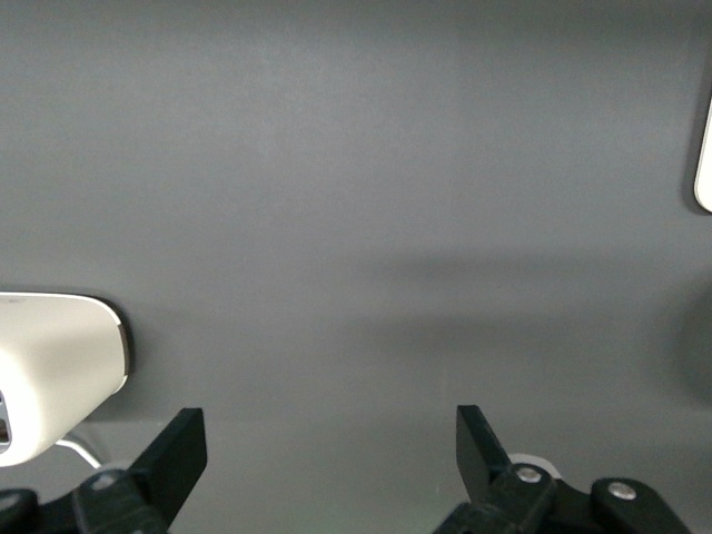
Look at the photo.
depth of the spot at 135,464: 0.117 metres
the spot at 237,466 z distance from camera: 0.597 metres
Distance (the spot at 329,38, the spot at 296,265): 0.255 metres
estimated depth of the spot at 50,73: 0.475 metres
